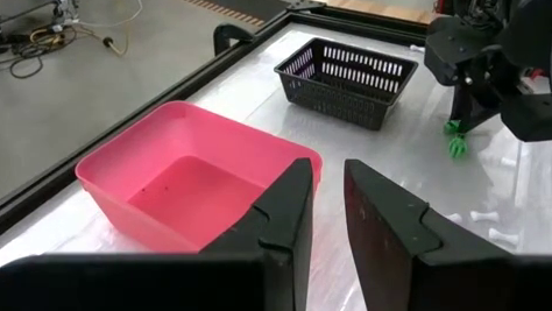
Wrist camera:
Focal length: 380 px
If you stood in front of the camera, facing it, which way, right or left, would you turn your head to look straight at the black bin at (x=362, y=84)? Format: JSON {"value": "left"}
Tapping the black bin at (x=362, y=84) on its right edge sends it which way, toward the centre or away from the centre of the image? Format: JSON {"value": "toward the centre"}
